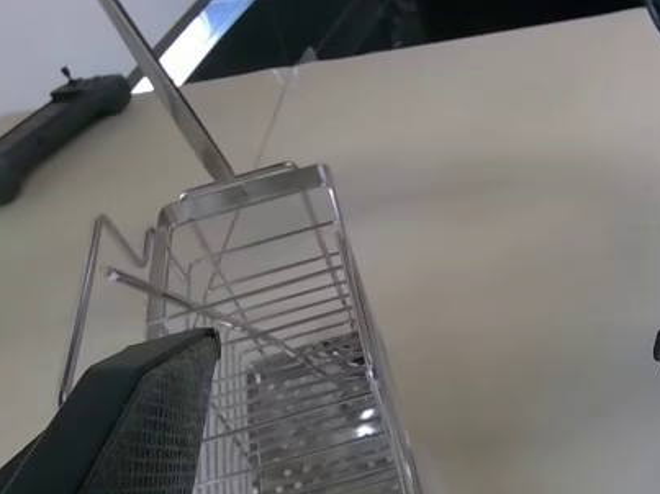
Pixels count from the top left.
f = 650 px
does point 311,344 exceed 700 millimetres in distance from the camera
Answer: no
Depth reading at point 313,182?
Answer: The camera is 301 millimetres from point 313,182.
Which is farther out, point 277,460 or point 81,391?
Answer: point 277,460
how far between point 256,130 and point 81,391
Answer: Approximately 603 millimetres.
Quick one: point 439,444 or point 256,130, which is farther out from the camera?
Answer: My answer is point 256,130.
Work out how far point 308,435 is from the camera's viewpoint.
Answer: I'd estimate 339 millimetres.
